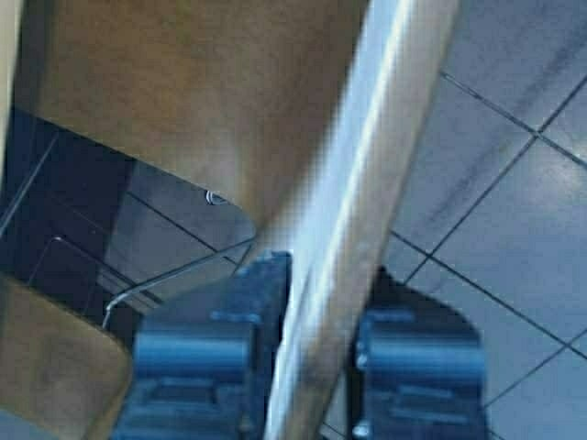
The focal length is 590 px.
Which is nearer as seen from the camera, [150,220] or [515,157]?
[515,157]

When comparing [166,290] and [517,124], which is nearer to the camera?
[517,124]

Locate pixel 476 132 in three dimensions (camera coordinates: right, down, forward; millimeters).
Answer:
(222, -100, 837)

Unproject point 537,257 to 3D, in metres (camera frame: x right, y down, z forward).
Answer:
(0.335, 0.083, 0.910)

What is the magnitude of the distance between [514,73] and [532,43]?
0.147 ft

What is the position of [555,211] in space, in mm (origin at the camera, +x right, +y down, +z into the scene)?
(343, 12, 861)

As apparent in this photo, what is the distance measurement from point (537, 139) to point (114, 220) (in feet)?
2.576

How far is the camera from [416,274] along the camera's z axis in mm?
997

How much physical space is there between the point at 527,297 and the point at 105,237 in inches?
31.55

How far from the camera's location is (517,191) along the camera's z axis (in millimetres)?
863

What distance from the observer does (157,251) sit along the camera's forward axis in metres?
1.159

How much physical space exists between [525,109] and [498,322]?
0.384 metres

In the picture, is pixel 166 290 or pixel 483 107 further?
pixel 166 290

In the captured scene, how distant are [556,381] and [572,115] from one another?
0.498 meters

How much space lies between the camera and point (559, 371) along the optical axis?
101.1 centimetres

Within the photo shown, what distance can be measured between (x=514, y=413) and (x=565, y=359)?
17.2 cm

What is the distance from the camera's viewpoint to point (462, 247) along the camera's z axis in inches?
37.07

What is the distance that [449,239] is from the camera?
0.942 m

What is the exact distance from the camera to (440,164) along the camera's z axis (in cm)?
87.9

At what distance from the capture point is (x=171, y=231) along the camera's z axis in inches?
44.02

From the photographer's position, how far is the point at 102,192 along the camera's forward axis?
1.131m
